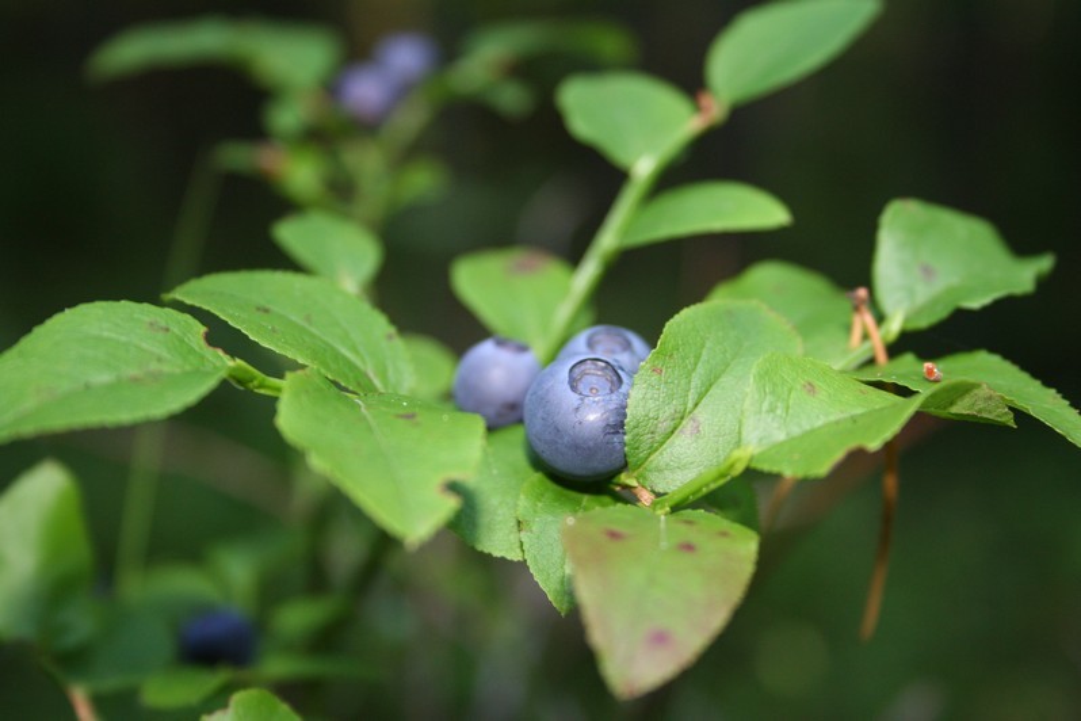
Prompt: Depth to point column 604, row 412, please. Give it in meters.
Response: 0.097

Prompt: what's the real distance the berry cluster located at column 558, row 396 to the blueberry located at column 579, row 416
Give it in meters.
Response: 0.002

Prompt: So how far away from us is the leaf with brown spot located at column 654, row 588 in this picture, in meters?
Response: 0.083

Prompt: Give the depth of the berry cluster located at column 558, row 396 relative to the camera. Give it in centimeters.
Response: 9.7

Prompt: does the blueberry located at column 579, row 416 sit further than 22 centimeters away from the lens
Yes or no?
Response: no

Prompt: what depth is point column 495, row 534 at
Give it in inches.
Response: 3.8

